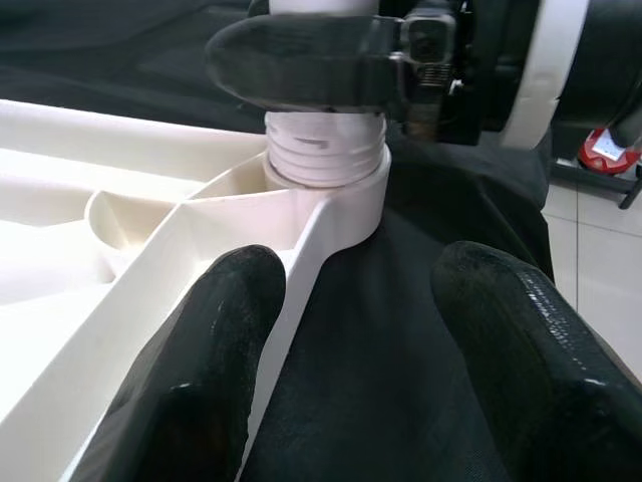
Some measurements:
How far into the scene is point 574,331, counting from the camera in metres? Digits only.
0.061
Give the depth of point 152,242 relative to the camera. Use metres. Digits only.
0.117
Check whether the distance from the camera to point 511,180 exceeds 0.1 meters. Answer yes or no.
Yes
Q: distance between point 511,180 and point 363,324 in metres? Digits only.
0.112
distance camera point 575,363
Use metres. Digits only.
0.055
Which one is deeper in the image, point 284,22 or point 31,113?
point 31,113
